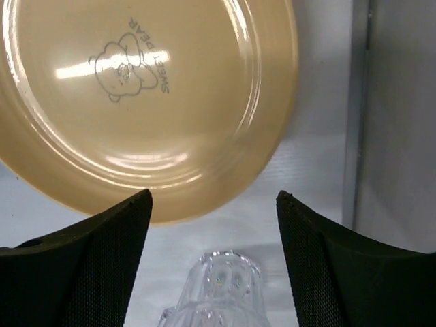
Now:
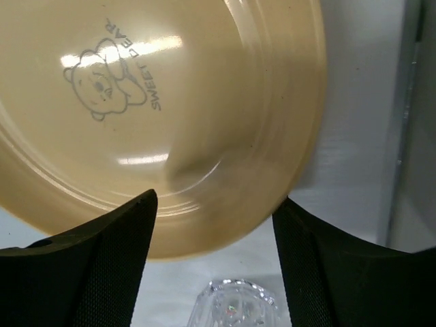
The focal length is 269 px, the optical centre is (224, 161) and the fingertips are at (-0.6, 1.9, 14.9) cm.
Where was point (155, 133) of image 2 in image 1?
[163, 113]
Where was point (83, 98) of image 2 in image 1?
[103, 82]
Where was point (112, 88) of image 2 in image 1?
[129, 74]
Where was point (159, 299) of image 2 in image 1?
[153, 276]
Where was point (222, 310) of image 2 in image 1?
[213, 283]
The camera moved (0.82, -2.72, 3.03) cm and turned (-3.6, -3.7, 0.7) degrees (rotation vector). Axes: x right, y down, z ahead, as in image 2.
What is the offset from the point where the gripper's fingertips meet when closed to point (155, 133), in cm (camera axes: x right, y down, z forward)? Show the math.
Match in image 1: (163, 113)
Lens distortion: small
Corrected for the turn = (163, 113) rotated by (3.6, 3.7, -0.7) degrees = (180, 97)
Disparity in y = 97 - 133 = -36 px
Pixels from centre = 97 - 161 = -64 px
Depth = (focal length * move down - pixels from centre * move ahead) / disparity = (269 * (-2.72) - (-64) * 3.03) / (-36) = (-731.68 - (-193.92)) / (-36) = -537.76 / (-36) = 14.9 cm
Right of the camera = (x - centre x) * depth / focal length = (155 - 224) * 14.9 / 269 = -3.8 cm
Down from the camera = (y - centre y) * depth / focal length = (133 - 161) * 14.9 / 269 = -1.6 cm
Offset = (right, down, depth) - fingertips = (-3.8, -1.6, 14.9) - (-0.6, 1.9, 14.9) = (-3.2, -3.5, 0.0) cm
Would closing now pinch that exact spot? no
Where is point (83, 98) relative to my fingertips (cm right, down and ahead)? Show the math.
Match in image 1: (103, 82)
Lens distortion: small
Corrected for the turn = (103, 82) rotated by (3.6, 3.7, -0.7) degrees = (120, 67)
Disparity in x = 120 - 83 = 37 px
Pixels from centre = 120 - 224 = -104 px
Depth = (focal length * move right - pixels from centre * move ahead) / disparity = (269 * 0.82 - (-104) * 3.03) / 37 = (220.58 - (-315.12)) / 37 = 535.7 / 37 = 14.5 cm
Right of the camera = (x - centre x) * depth / focal length = (83 - 224) * 14.5 / 269 = -7.6 cm
Down from the camera = (y - centre y) * depth / focal length = (98 - 161) * 14.5 / 269 = -3.4 cm
Offset = (right, down, depth) - fingertips = (-7.6, -3.4, 14.5) - (-0.6, 1.9, 14.9) = (-7.0, -5.3, -0.4) cm
Would closing now pinch that exact spot? no
